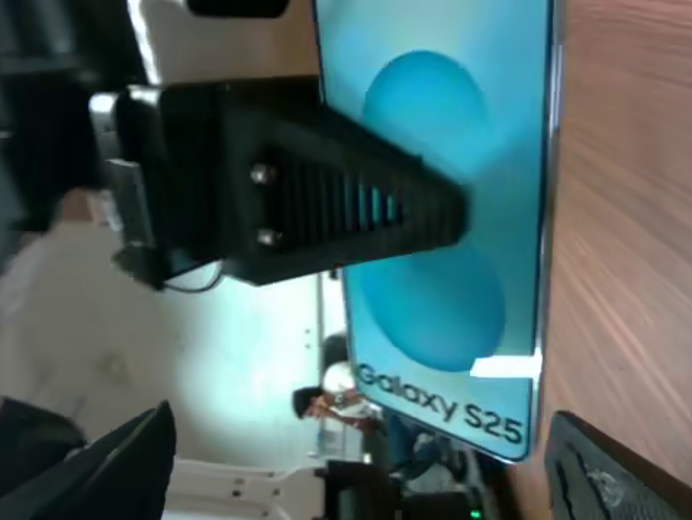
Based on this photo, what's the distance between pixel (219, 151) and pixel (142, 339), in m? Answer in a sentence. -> I'd say 3.326 metres.
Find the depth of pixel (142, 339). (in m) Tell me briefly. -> 3.155 metres.
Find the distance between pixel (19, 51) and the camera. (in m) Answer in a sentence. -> I'd say 0.190 metres.
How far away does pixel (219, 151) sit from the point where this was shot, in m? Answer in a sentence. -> That's 0.147 metres.
